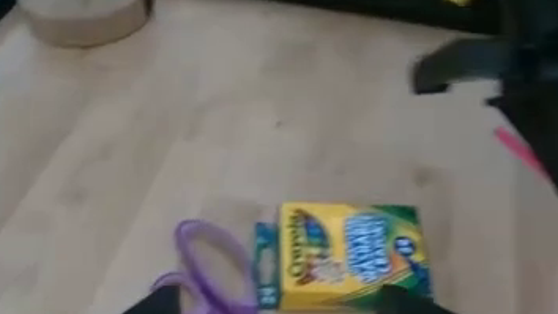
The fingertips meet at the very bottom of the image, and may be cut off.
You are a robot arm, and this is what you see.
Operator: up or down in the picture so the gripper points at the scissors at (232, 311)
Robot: Move down in the image.
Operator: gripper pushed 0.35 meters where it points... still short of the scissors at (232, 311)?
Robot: no
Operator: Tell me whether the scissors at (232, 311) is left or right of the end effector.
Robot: Going by the photo, left.
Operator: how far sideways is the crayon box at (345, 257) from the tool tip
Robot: I'd say 0.062 meters to the right.
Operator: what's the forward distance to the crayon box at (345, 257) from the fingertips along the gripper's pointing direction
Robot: Roughly 0.215 meters ahead of the tips.
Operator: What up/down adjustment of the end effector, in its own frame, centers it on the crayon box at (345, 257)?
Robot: Go 0.084 meters down.
